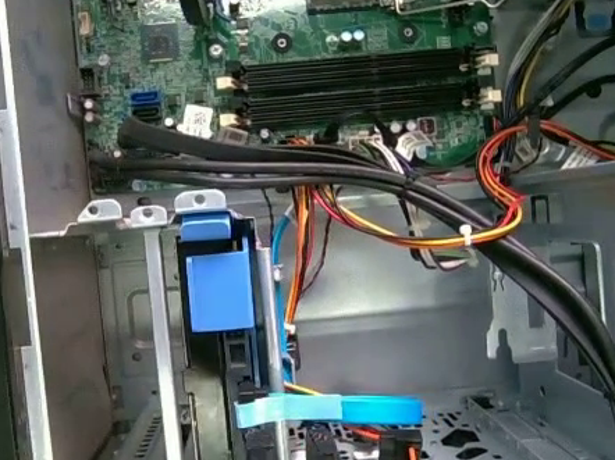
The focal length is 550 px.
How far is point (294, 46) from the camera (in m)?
0.324
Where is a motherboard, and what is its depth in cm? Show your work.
Location: (238, 20)
Edge pixels: (75, 30), (490, 30)
Apparent span = 490 - 75 = 415 px
Actual span ≈ 24.4 cm
Distance from the camera = focal length × actual span / apparent span = 550 × 24.4 / 415 = 32.3 cm
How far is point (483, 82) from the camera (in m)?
0.311
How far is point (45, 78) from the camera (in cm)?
27.3
